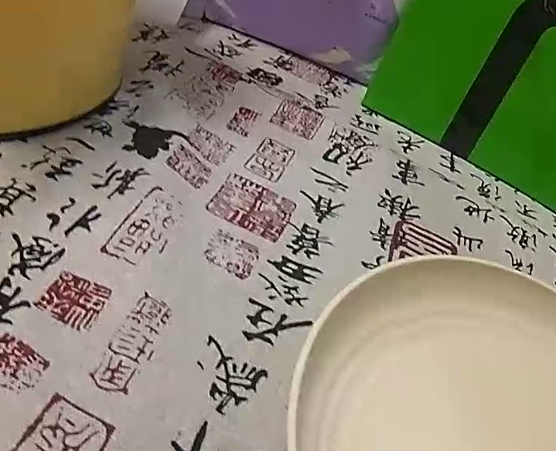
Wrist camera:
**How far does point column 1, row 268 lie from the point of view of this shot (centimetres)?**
19.2 cm

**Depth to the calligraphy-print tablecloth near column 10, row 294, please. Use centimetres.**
18.5 cm

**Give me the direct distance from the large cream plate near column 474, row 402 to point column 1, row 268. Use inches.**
7.1 in

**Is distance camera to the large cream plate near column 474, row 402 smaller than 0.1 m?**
No

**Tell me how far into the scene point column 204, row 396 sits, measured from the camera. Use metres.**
0.180 m

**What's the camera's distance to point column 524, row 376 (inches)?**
8.3 in

